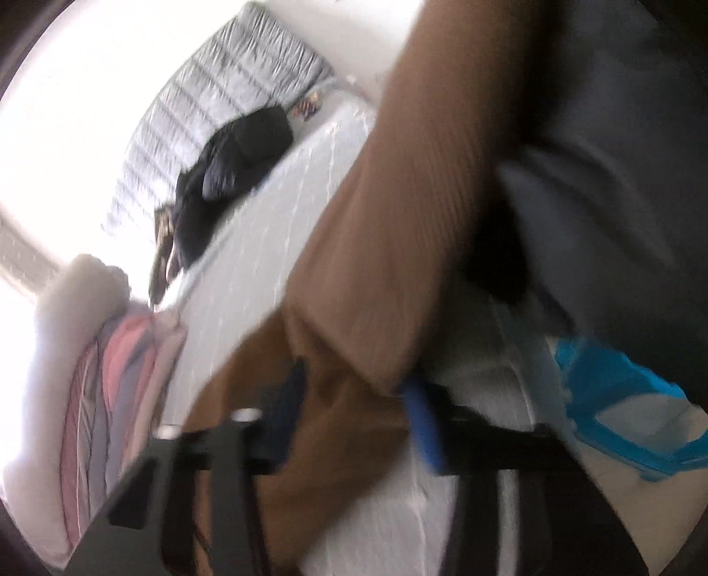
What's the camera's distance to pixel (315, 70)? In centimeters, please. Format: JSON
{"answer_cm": 82.3}
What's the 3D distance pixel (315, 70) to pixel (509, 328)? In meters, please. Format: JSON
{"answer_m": 1.195}
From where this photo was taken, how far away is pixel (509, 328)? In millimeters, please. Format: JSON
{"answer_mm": 140}
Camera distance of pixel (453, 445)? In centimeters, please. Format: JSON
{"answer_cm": 6.3}
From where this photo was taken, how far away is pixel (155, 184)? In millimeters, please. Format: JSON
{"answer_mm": 1108}
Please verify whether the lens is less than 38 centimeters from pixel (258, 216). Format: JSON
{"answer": false}
